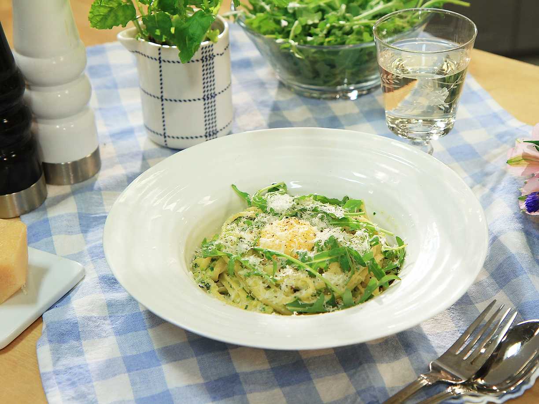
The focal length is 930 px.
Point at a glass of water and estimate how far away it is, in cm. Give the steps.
Location: (423, 70)
Edge pixels: (418, 146), (427, 8)
Apparent size = √((427 − 418)² + (146 − 8)²) = 138 px
Real size ≈ 11.6 cm
Distance from the camera = focal length × real size ÷ apparent size = 930 × 11.6 ÷ 138 = 78.2 cm
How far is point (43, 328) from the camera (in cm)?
67.6
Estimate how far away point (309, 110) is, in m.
0.912
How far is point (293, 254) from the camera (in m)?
0.668
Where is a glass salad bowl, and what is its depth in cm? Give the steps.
Location: (320, 66)
Edge pixels: (236, 21), (379, 81)
Apparent size = √((379 − 236)² + (81 − 21)²) = 155 px
Real size ≈ 15.1 cm
Distance from the camera = focal length × real size ÷ apparent size = 930 × 15.1 ÷ 155 = 90.6 cm
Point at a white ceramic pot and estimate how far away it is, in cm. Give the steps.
Location: (183, 90)
Edge pixels: (135, 28), (204, 141)
Apparent size = √((204 − 135)² + (141 − 28)²) = 132 px
Real size ≈ 11.6 cm
Distance from the camera = focal length × real size ÷ apparent size = 930 × 11.6 ÷ 132 = 81.7 cm
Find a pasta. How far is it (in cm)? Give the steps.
Location: (297, 255)
Edge pixels: (192, 258), (404, 252)
Apparent size = √((404 − 192)² + (258 − 252)²) = 212 px
Real size ≈ 15.4 cm
Distance from the camera = focal length × real size ÷ apparent size = 930 × 15.4 ÷ 212 = 67.6 cm
